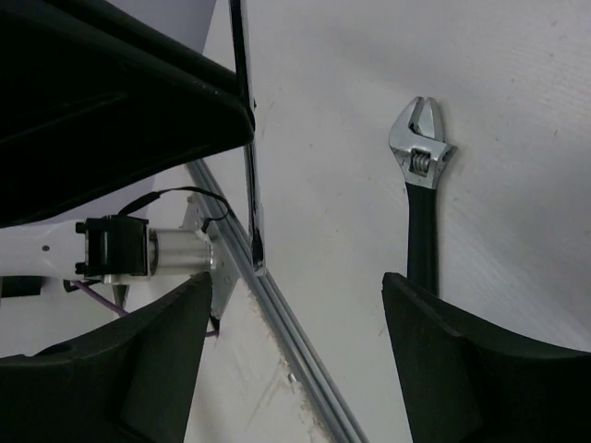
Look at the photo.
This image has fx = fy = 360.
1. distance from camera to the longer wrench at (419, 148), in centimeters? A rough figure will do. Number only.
24
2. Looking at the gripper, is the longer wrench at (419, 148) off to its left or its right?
right
